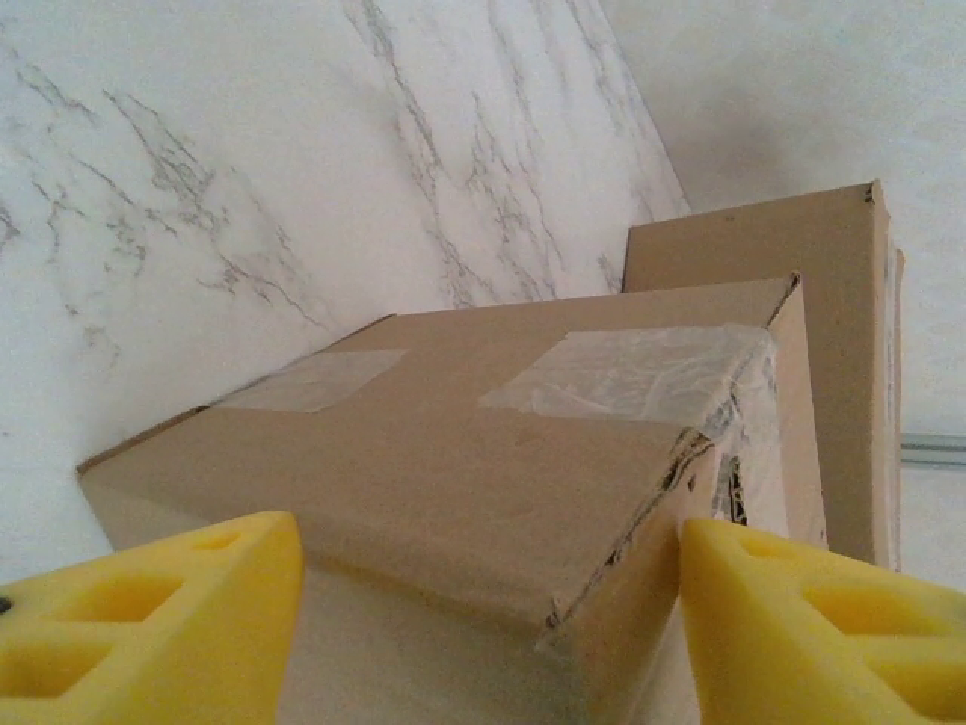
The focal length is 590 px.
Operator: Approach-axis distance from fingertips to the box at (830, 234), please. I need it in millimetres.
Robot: Approximately 286 mm.
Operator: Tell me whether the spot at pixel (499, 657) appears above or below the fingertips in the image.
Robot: In the image, the spot at pixel (499, 657) is below the fingertips.
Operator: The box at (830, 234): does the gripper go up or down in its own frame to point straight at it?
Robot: The gripper should go down.
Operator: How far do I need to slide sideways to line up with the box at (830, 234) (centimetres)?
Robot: Just about 21 cm right.
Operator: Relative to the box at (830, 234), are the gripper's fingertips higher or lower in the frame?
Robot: The gripper's fingertips are lower in the frame.
